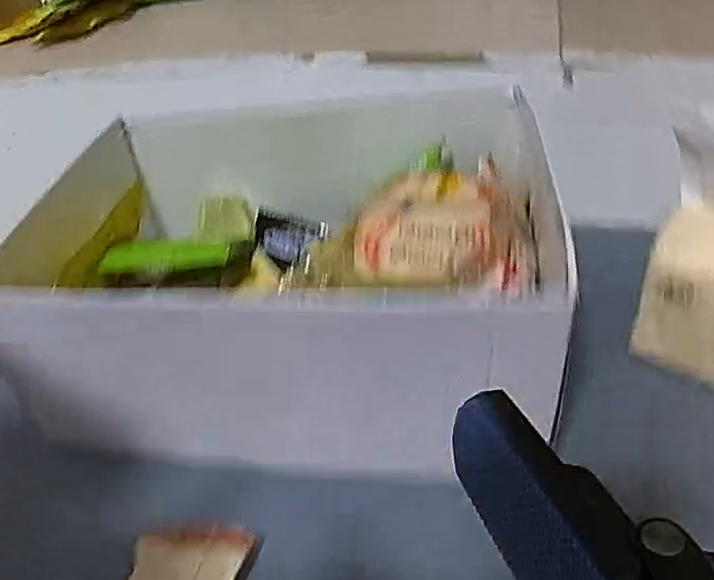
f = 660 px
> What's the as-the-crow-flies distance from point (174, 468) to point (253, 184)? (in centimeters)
21.1 cm
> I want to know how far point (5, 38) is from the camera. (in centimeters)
64.9 cm
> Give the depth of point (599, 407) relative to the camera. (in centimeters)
34.7 cm
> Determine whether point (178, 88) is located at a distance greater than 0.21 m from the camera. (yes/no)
yes
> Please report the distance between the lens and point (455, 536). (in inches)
11.8 in
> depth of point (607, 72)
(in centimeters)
40.2 cm
